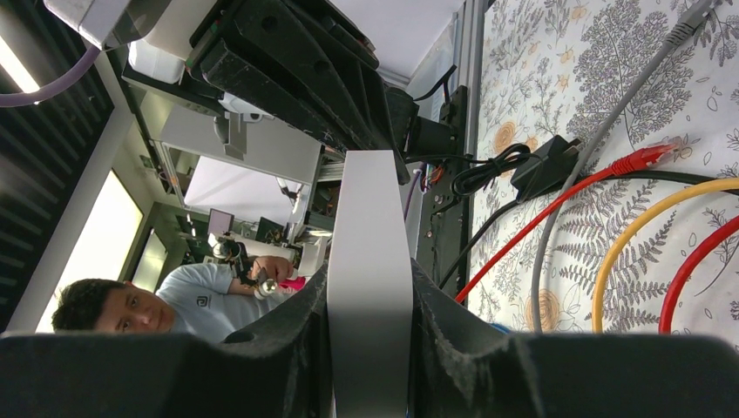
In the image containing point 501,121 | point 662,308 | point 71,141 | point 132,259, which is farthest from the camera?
point 132,259

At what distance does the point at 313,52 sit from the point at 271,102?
0.035 metres

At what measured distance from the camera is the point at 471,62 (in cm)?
58.1

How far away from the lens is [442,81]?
1.988ft

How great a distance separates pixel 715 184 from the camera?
0.679ft

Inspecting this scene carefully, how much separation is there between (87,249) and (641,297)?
4.804m

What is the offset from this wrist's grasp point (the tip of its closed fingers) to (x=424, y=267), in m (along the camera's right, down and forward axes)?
(0.075, 0.060, 0.396)

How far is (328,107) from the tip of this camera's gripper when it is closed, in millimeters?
95

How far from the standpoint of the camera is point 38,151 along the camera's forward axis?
10.497 ft

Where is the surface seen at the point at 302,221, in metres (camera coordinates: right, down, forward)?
(-0.452, 0.053, 2.428)

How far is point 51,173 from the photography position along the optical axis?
3404 mm

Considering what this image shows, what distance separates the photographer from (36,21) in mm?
2901

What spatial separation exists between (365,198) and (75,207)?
180.53 inches

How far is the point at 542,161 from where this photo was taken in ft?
1.053

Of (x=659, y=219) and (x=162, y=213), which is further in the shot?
(x=162, y=213)

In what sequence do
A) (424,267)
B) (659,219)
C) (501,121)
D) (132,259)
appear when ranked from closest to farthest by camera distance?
(659,219)
(501,121)
(424,267)
(132,259)

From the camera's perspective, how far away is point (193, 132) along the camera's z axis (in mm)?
2186

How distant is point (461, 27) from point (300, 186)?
8.507 ft

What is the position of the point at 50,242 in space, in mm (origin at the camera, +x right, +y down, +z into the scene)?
(-3047, 275, 3512)

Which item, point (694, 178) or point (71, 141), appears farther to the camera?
point (71, 141)

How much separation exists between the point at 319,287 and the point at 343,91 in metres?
0.126

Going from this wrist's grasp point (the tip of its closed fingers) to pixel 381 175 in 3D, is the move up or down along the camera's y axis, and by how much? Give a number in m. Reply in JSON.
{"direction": "up", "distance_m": 0.034}

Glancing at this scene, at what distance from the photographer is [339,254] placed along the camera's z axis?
0.347 feet

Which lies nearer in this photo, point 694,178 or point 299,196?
point 694,178

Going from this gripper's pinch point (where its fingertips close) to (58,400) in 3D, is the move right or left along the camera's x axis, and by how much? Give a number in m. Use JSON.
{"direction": "left", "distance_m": 0.029}

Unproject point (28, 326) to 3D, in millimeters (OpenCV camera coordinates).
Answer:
(-3028, 991, 3275)

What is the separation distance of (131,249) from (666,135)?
5414 millimetres
